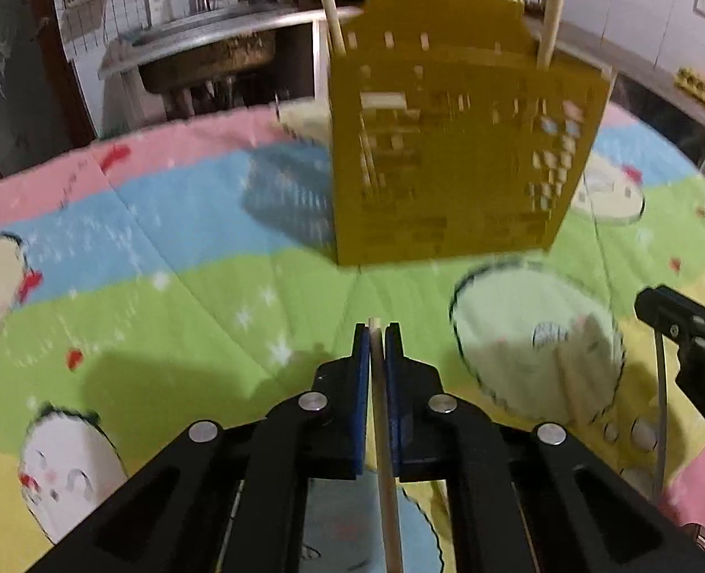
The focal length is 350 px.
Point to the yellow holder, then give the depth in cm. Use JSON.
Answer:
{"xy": [456, 160], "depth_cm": 16.2}

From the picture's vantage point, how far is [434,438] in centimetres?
6.7

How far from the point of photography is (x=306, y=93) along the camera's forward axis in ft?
3.371

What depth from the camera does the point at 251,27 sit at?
0.704 metres

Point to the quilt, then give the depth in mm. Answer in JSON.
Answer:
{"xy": [149, 308], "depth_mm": 192}

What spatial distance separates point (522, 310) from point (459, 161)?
0.096 meters

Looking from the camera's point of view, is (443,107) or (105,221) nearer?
(443,107)

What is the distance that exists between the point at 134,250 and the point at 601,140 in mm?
481

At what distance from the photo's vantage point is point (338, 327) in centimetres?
18.8

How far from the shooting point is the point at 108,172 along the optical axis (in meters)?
0.273

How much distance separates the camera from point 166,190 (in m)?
0.252

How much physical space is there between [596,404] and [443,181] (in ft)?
0.501

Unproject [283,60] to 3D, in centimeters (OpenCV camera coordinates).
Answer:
(-24.3, -73.6, 97.1)

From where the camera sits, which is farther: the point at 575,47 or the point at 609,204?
the point at 575,47

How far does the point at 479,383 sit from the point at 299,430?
127 millimetres

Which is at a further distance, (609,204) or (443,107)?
(609,204)

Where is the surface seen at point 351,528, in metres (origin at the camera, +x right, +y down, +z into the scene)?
(-0.002, 0.107, 0.128)

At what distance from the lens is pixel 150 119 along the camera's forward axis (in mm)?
1161

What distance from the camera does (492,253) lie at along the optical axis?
0.717 feet
